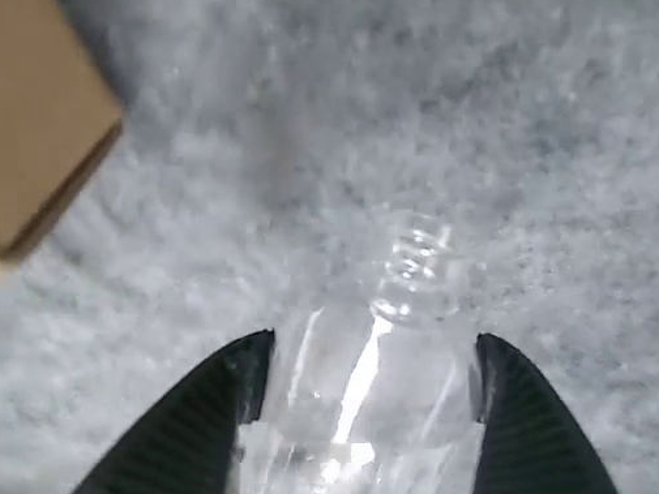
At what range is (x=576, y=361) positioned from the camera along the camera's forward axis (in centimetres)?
16.5

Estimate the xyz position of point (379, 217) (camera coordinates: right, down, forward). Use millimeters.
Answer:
(12, -7, 140)

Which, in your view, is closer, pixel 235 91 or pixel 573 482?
pixel 573 482

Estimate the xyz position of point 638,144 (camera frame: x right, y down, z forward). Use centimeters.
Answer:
(7.1, -2.4, 13.2)

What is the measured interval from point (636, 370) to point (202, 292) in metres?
0.12

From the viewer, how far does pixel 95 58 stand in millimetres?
121

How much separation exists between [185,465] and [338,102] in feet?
0.25

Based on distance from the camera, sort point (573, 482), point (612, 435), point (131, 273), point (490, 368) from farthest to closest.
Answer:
point (612, 435)
point (131, 273)
point (490, 368)
point (573, 482)

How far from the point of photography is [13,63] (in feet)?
0.30

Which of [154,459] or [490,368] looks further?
[490,368]

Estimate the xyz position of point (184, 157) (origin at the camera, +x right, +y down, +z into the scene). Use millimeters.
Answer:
(-32, -20, 132)

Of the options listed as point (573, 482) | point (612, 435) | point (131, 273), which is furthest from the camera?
point (612, 435)

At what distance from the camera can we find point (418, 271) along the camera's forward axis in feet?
0.48

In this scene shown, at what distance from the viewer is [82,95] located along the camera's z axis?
10.8 cm

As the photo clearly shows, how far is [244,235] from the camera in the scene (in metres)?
0.14

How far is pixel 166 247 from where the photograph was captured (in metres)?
0.14

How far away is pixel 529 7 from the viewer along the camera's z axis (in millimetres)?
117

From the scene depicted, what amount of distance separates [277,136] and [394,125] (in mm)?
26

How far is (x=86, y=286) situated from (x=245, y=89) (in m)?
0.06

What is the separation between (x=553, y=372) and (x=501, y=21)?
0.10 meters

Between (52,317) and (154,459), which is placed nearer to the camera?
(154,459)

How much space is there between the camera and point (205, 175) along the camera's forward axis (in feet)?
0.44

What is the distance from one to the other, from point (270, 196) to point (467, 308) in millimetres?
60
